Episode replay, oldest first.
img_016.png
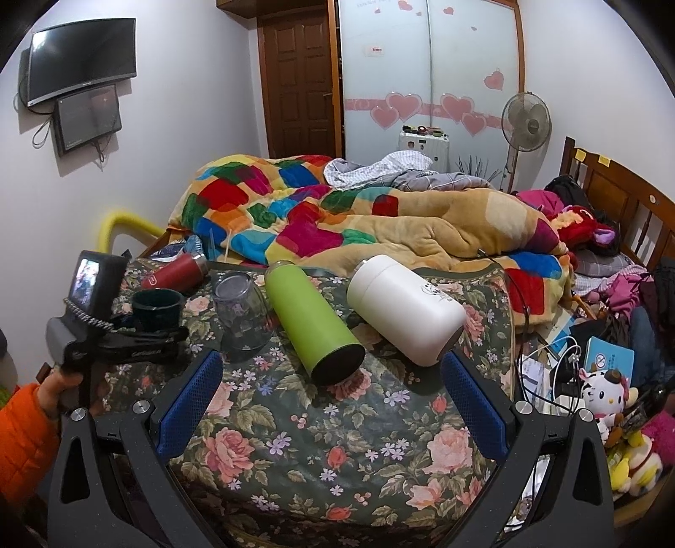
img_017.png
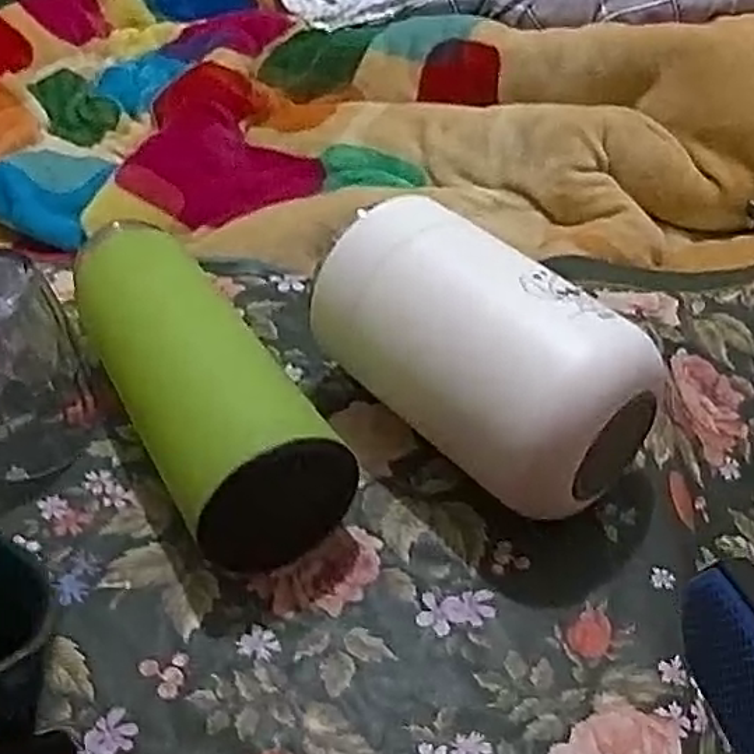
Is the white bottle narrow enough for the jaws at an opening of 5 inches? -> yep
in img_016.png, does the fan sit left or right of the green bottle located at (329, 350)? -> right
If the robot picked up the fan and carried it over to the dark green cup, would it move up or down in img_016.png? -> down
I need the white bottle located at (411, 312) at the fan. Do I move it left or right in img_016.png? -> right
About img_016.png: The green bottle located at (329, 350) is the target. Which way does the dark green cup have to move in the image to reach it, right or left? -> right
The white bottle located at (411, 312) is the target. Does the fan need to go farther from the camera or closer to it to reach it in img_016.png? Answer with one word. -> closer
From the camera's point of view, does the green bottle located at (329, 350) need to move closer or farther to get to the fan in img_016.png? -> farther
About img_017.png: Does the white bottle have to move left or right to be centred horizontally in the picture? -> left
